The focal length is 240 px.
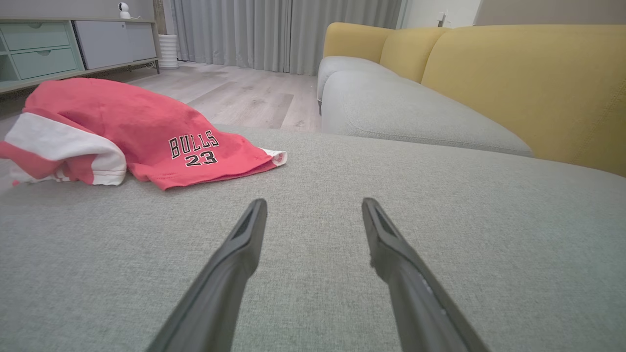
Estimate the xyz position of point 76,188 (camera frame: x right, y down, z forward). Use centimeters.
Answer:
(-24.3, 0.2, 23.5)

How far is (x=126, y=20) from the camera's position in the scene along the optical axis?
6.329 ft

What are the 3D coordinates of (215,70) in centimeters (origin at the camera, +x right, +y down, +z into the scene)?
(-127.1, -151.4, 306.6)

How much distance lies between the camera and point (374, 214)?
9.2 cm

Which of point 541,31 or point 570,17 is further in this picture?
point 570,17

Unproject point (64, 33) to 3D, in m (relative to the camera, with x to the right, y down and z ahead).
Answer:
(-1.621, -0.997, 1.439)

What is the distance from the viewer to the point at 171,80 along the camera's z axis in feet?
7.571

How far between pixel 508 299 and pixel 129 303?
0.873 feet

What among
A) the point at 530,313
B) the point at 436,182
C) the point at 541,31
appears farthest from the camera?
the point at 541,31

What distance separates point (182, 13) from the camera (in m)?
3.106

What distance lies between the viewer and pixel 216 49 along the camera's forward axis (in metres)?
3.339

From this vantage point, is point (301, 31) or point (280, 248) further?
point (301, 31)

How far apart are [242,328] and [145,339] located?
56 mm

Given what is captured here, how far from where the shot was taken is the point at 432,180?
300 millimetres

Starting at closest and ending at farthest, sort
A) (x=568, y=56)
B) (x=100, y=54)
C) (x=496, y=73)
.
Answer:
(x=568, y=56)
(x=496, y=73)
(x=100, y=54)

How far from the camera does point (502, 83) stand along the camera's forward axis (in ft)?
2.786

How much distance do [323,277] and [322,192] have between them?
101 millimetres

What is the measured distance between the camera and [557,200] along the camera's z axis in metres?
0.291

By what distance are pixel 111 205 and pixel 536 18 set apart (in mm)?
1709

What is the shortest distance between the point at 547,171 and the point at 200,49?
4059 mm

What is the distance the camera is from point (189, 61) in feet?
11.180

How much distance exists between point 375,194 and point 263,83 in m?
2.663

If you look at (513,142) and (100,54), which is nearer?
(513,142)
